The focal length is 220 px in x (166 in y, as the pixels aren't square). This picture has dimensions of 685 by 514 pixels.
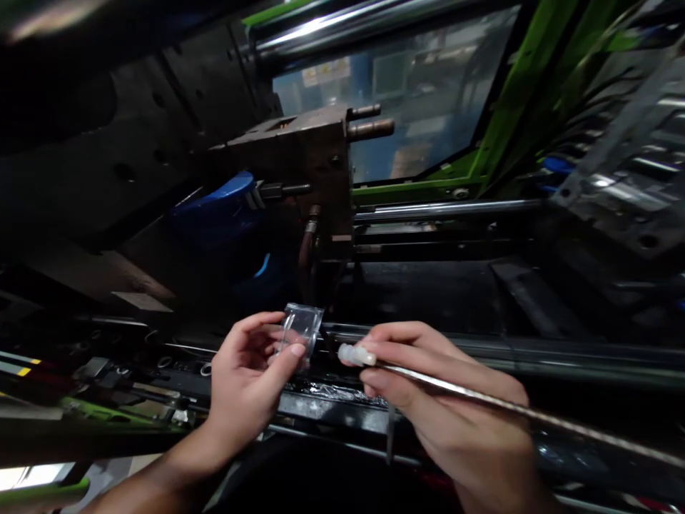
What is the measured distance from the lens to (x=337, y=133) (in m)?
0.296

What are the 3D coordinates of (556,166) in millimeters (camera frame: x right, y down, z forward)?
(480, -283, 679)

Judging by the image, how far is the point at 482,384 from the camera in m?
0.163

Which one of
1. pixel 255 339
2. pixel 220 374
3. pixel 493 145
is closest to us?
pixel 220 374

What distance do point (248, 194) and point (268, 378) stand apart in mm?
280

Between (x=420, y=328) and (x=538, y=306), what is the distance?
885 mm

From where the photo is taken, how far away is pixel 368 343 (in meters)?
0.161

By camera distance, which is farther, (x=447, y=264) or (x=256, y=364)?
(x=447, y=264)

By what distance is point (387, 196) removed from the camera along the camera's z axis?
3.968 feet

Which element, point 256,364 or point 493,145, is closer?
point 256,364

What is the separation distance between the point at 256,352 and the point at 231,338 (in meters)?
0.044

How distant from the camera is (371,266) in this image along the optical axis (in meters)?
1.102

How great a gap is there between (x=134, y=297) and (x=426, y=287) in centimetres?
105.5

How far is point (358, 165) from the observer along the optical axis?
229.1cm

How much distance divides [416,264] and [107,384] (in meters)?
1.171

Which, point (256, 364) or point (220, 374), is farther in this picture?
point (256, 364)

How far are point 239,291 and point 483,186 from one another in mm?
1153

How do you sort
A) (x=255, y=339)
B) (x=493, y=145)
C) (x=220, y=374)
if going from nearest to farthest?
(x=220, y=374), (x=255, y=339), (x=493, y=145)

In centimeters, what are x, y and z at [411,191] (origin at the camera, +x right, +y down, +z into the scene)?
(30.5, -40.8, 118.1)

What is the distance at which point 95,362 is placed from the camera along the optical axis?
0.450 meters

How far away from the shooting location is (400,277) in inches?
43.78

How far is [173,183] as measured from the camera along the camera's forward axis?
21.8cm

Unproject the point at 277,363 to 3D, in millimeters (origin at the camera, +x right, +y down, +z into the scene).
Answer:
(-59, 128, 197)
